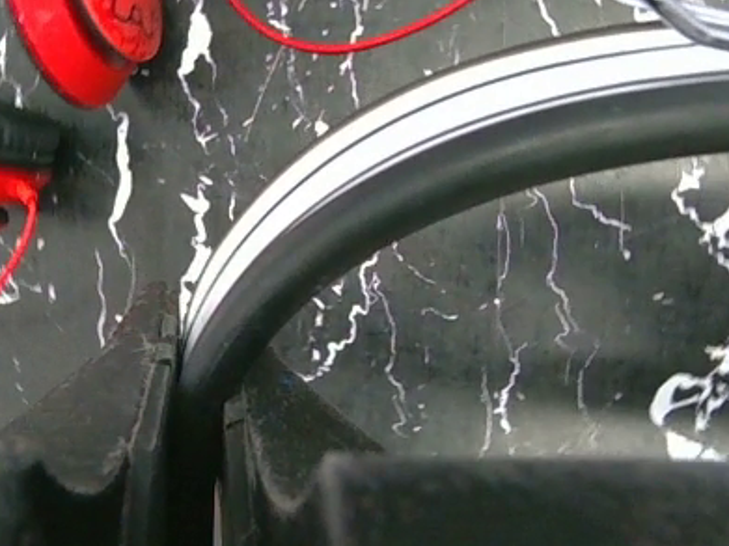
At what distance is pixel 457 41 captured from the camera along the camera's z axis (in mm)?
317

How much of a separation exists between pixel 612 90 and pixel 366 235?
0.030 metres

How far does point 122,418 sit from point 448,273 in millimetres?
248

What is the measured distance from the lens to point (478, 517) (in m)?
0.034

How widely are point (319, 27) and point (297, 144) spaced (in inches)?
1.92

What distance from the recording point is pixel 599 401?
1.048ft

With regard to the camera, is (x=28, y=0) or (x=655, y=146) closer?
(x=655, y=146)

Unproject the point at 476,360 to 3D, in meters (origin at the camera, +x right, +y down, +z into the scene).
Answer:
(0.041, 0.033, 0.326)

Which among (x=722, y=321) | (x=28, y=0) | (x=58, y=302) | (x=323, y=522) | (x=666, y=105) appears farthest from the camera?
(x=58, y=302)

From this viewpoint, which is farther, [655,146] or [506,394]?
[506,394]

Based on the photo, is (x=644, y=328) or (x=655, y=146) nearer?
(x=655, y=146)

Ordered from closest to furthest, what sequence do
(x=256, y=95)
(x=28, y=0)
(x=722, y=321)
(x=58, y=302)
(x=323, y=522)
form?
1. (x=323, y=522)
2. (x=28, y=0)
3. (x=722, y=321)
4. (x=256, y=95)
5. (x=58, y=302)

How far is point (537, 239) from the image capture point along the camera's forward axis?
0.318 meters

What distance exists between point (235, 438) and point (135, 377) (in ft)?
0.065

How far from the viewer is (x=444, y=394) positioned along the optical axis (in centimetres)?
33.0

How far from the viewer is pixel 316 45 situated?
326mm

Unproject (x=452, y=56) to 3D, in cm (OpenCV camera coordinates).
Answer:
(3.3, -8.4, 31.8)

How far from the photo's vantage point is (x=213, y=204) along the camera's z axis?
0.341 meters

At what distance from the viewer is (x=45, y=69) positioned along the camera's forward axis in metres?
0.271

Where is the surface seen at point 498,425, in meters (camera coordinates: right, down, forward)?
(0.049, 0.058, 0.327)

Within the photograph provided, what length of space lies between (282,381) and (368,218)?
0.023 meters

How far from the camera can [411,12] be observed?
319mm
